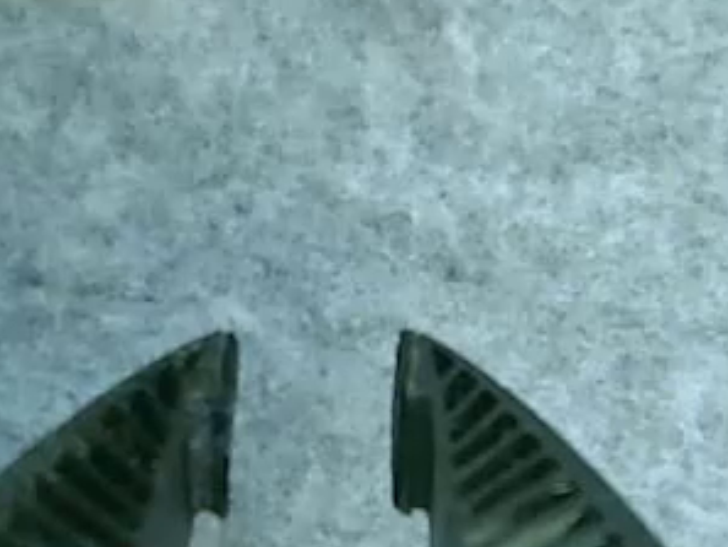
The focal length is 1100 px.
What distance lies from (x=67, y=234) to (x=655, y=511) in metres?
0.080

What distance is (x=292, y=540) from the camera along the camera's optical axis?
0.136 meters

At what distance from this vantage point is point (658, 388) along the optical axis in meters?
0.143

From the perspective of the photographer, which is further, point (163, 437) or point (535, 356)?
point (535, 356)

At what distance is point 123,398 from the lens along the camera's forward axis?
0.358 feet

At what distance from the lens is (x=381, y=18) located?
13.7 cm

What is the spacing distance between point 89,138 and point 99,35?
0.013 metres

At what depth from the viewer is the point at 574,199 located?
0.464 feet

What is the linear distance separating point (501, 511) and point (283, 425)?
1.68 inches

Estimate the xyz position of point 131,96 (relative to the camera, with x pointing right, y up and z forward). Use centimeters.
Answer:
(-2.8, 2.1, 13.2)

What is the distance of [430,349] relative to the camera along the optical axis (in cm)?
12.8

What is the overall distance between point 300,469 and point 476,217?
0.038 meters

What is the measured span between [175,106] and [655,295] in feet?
0.214

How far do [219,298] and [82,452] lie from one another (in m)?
0.036

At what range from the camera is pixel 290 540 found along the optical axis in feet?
0.445

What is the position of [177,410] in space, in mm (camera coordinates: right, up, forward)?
(-18, -13, 109)

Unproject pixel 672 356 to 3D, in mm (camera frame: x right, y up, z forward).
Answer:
(39, -10, 143)

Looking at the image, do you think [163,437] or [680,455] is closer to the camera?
[163,437]

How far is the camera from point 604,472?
0.143m

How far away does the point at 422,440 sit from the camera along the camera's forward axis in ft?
0.367

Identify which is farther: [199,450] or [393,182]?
[393,182]
